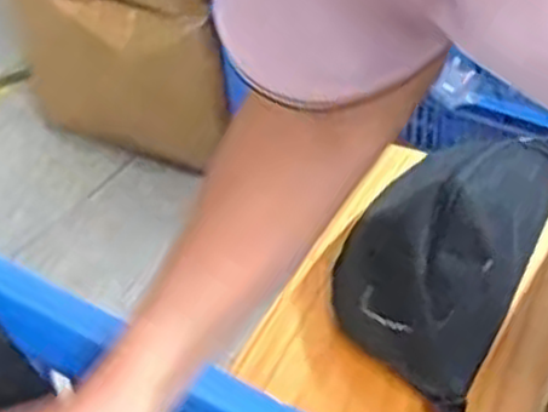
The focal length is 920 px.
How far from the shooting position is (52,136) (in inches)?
62.83

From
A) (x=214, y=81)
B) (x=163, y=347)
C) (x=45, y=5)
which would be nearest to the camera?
(x=163, y=347)

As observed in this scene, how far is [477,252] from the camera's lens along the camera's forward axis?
2.233ft

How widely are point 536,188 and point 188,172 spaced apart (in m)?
0.79

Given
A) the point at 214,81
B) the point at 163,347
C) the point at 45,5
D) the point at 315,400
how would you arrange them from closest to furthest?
1. the point at 163,347
2. the point at 315,400
3. the point at 214,81
4. the point at 45,5

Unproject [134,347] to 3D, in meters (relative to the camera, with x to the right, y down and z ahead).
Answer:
(-0.069, 0.072, 0.479)

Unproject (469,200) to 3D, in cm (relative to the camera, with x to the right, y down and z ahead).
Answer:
(14.7, -0.5, 68.0)

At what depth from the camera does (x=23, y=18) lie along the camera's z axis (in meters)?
1.60

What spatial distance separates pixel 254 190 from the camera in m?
0.48

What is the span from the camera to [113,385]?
0.47 metres

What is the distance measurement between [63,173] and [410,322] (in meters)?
0.98

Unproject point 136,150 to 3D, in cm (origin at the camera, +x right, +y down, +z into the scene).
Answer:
(-21.2, -8.5, 153.0)

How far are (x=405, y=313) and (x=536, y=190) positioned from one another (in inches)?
6.58

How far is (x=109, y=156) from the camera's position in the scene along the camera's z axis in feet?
5.00

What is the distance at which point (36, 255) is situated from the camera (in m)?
1.37

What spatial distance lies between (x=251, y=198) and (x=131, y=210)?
3.100ft

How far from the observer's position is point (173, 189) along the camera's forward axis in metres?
1.40

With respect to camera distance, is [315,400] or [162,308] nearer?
[162,308]

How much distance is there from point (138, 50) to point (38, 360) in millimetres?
764

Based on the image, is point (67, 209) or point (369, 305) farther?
point (67, 209)

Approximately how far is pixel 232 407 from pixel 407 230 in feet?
0.64

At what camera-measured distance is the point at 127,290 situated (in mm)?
1308
